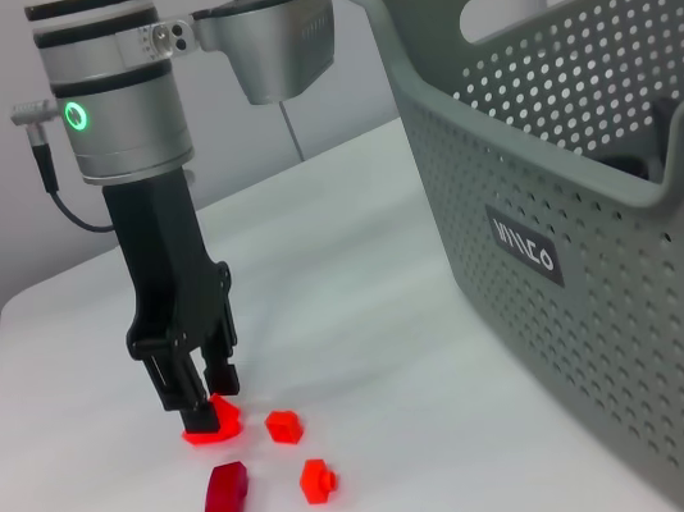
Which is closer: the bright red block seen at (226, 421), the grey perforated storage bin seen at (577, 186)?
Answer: Closer: the grey perforated storage bin
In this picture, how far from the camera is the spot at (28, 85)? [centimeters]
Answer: That's 67.6 centimeters.
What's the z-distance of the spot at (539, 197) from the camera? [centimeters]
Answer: Looks like 28.6 centimeters.
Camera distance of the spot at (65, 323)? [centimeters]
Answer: Roughly 63.7 centimeters from the viewpoint.
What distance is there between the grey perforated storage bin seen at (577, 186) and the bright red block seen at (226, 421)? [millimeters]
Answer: Best guess: 264 millimeters.
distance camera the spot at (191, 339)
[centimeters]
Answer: 39.5 centimeters or so.
